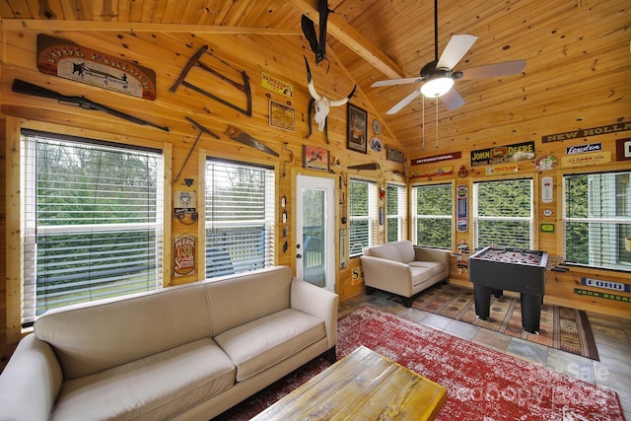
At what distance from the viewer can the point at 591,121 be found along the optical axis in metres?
3.53

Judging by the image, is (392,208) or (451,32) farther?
(392,208)

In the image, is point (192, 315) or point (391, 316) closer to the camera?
point (192, 315)

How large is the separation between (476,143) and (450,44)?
3296 millimetres

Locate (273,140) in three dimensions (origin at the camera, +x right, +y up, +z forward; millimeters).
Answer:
(-550, 920, 3115)

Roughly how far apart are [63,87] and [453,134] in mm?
5427

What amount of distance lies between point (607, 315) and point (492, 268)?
1998mm

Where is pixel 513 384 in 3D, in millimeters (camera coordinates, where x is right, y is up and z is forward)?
(1718, -1508, 2061)

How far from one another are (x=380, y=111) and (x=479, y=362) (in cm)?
418

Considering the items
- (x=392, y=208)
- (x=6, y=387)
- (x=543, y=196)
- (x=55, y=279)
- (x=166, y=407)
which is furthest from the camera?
(x=392, y=208)

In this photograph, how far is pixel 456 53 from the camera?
200cm

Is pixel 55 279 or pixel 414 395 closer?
pixel 414 395

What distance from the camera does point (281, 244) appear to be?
315 centimetres

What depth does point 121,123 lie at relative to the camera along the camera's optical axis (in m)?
2.06

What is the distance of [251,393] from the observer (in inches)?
70.0

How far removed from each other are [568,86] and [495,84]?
89 cm

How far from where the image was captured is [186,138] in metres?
2.42

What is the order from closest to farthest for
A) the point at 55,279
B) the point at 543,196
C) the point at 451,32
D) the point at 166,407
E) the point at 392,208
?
the point at 166,407 < the point at 55,279 < the point at 451,32 < the point at 543,196 < the point at 392,208

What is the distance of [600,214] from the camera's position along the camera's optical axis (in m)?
3.55

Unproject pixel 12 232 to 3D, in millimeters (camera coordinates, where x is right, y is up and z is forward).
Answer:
(-2110, -151, 1650)

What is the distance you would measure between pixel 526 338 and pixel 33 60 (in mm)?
5335

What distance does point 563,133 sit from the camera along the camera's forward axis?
374 centimetres

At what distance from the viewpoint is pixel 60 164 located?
186 centimetres
